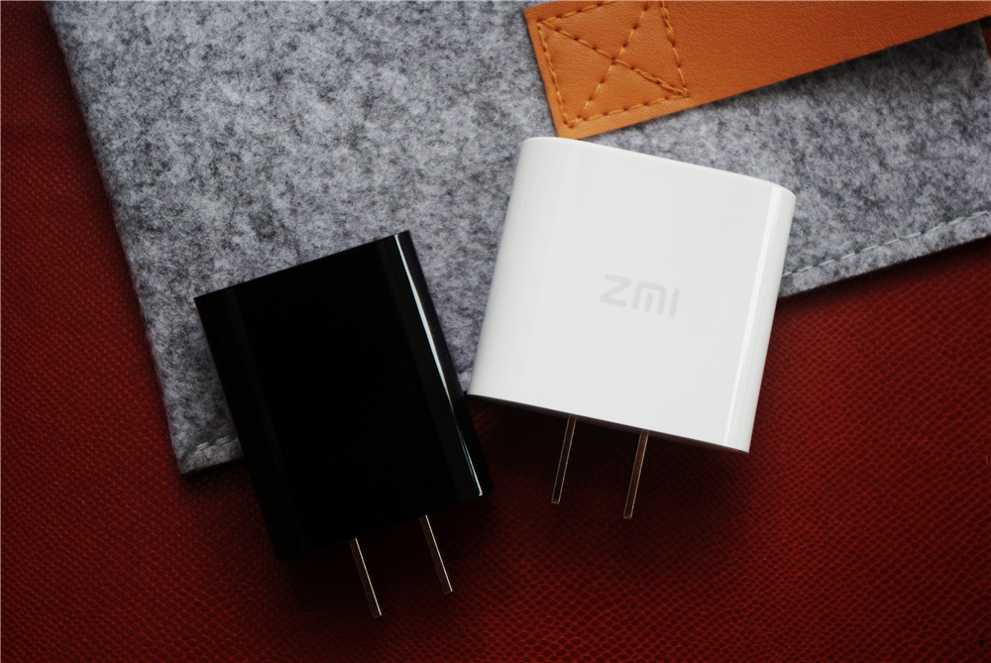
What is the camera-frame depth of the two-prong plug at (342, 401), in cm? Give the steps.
Edges: (270, 273), (380, 615)
Physical size parallel to the image plane: about 6.2 cm
Apparent size = sqrt((380 - 270)^2 + (615 - 273)^2) = 359 px
Focal length: about 2260 px
Distance from the camera = focal length * physical size / apparent size = 2260 * 6.2 / 359 = 39.0 cm
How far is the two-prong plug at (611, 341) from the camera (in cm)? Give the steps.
Edges: (623, 149), (554, 504)
Physical size parallel to the image plane: about 6.2 cm
Apparent size = sqrt((623 - 554)^2 + (504 - 149)^2) = 362 px
Distance from the camera = focal length * physical size / apparent size = 2260 * 6.2 / 362 = 38.7 cm
